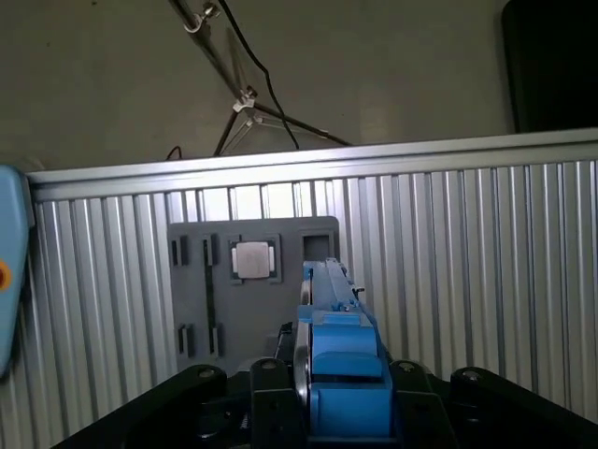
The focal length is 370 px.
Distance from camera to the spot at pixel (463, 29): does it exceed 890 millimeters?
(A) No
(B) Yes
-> B
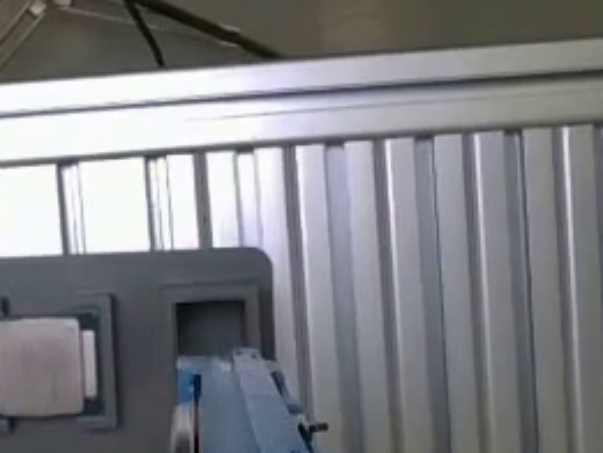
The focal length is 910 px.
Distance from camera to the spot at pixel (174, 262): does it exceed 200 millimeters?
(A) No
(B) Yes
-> B
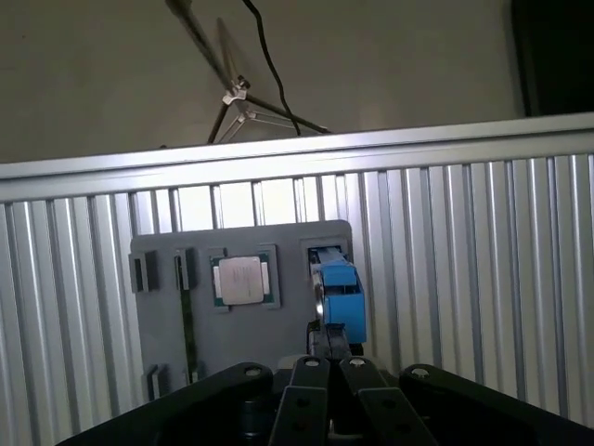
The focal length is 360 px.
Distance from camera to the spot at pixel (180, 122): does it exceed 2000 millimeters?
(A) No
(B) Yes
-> A
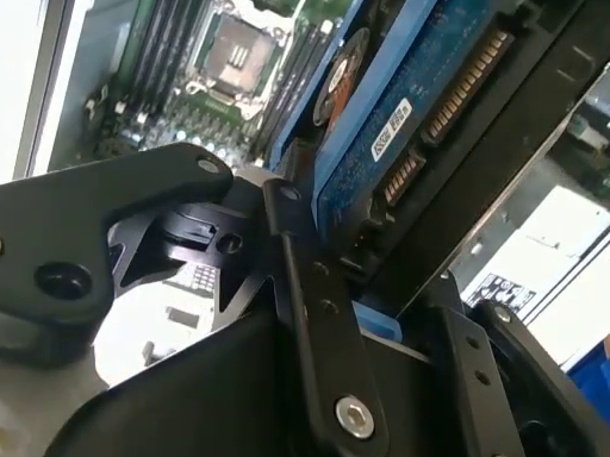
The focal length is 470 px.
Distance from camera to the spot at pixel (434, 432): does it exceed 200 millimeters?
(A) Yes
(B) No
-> B
